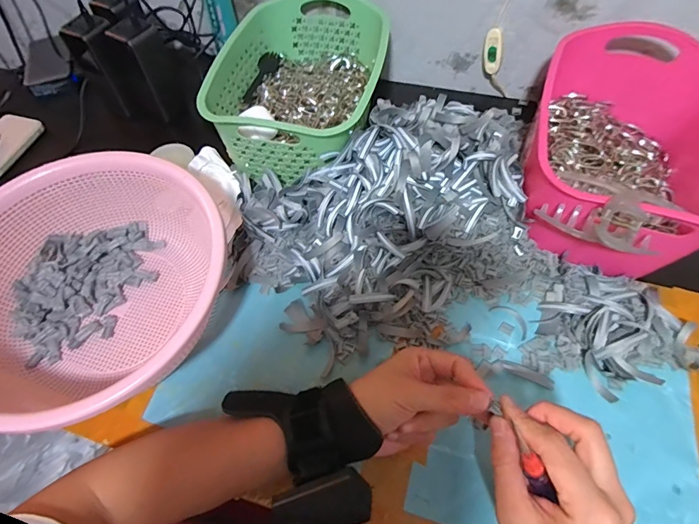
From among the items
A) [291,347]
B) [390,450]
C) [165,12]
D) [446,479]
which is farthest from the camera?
[165,12]

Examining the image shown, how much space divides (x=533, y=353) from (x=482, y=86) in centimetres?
42.3

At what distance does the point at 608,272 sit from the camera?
45.9 cm

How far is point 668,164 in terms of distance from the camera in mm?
530

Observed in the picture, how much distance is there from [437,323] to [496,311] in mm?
67

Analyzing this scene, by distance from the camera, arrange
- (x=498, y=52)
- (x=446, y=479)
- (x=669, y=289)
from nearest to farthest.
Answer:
(x=446, y=479) → (x=669, y=289) → (x=498, y=52)

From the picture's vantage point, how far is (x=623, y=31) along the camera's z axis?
488 mm

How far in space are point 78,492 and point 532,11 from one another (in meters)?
0.696

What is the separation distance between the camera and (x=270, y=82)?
0.569 metres

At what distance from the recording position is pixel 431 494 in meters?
0.359

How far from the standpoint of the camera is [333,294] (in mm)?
448

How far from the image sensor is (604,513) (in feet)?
0.791

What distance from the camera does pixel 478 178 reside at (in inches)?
18.82

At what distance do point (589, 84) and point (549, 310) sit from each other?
30.9 centimetres

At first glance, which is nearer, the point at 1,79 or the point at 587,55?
the point at 587,55

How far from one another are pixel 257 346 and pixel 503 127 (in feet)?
1.473

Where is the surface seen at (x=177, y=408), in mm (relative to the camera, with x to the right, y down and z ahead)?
(-168, 143, 388)

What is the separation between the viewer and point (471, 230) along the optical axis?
0.466 meters

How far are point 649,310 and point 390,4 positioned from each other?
491 millimetres

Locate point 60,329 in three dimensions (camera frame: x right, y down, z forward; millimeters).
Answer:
(-313, 73, 420)

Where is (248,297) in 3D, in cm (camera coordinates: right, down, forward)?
(-11.6, 4.0, 45.5)

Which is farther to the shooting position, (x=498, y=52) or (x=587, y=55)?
(x=498, y=52)

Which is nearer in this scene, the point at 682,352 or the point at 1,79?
the point at 682,352
